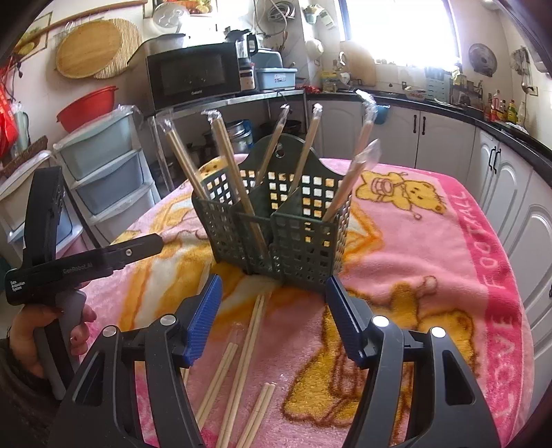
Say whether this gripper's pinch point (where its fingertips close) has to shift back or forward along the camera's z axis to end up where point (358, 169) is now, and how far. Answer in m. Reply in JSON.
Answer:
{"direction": "back", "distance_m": 0.019}

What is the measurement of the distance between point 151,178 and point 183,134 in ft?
1.559

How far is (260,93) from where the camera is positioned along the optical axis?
103.4 centimetres

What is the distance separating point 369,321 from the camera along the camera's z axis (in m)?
0.075

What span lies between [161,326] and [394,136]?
5.003 ft

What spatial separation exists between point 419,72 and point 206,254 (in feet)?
6.693

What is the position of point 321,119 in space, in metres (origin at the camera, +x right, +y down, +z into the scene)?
(0.357, -0.807, 1.426)

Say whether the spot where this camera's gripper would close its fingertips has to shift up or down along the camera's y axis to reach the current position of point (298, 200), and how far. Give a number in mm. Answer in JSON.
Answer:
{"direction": "up", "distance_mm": 67}

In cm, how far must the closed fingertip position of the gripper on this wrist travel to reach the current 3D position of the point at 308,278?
11.0

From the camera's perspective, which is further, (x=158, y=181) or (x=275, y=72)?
(x=275, y=72)

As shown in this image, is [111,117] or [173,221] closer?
[173,221]

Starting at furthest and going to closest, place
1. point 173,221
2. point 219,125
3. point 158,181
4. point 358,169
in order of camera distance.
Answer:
point 158,181 → point 173,221 → point 219,125 → point 358,169

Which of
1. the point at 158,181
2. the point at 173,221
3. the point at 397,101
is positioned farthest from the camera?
the point at 397,101

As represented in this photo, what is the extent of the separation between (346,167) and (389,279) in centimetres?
37.2

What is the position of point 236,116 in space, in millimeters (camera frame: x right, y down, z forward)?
(-272, -809, 1387)

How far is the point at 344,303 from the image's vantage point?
0.090m

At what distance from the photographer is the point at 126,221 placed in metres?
0.705

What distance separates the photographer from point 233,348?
7.55 inches

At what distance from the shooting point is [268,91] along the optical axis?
45.46 inches

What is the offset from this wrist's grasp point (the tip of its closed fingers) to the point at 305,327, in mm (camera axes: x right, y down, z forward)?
(32, 70, 76)

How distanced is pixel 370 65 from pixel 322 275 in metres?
2.009

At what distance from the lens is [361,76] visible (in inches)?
55.45

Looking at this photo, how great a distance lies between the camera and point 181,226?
393 mm

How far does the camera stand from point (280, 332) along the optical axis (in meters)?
0.204

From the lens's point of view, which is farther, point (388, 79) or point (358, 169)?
point (388, 79)

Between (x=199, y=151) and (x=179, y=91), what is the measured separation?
17.14 inches

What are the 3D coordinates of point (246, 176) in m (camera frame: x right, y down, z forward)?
(-0.037, -0.067, 0.278)
